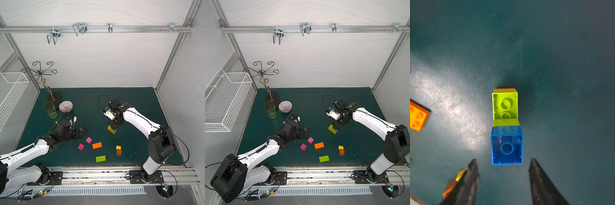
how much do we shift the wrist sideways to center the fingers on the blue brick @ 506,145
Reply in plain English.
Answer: Around 0.4 cm to the right.
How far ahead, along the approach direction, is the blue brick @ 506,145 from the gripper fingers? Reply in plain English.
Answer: Roughly 2.9 cm.
